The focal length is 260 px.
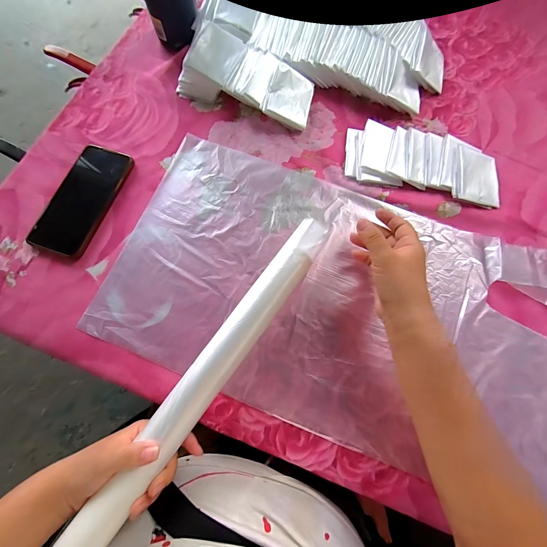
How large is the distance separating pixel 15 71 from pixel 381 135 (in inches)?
62.60

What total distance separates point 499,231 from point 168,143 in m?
0.485

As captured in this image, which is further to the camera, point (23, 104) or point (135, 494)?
point (23, 104)

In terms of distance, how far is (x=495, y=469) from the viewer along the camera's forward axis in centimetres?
20.2

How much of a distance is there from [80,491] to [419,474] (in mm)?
333

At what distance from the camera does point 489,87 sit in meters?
0.424

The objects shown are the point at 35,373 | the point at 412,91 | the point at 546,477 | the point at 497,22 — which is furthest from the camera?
the point at 35,373

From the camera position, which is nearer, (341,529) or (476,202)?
(341,529)

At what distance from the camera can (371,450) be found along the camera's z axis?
0.282 meters

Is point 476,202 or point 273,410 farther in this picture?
point 476,202

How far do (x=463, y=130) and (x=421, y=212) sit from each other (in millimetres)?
164

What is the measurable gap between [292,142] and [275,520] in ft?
1.512

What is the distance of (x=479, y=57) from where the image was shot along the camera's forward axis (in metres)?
0.440

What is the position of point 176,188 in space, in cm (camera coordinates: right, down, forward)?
(-13.5, -11.8, 36.3)

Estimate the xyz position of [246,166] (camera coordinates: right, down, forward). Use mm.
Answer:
(-38, -153, 373)

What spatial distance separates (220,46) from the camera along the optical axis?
38.2 cm

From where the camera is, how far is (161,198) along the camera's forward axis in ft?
1.180

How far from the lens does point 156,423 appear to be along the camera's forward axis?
25.4 centimetres

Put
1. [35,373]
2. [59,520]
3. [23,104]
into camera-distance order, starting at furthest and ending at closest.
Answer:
[23,104], [35,373], [59,520]

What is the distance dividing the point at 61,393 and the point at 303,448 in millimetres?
890

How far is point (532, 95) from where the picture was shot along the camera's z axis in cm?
41.8

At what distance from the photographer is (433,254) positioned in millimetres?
346

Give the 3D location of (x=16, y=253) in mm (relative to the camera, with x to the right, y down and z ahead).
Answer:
(-333, -26, 338)
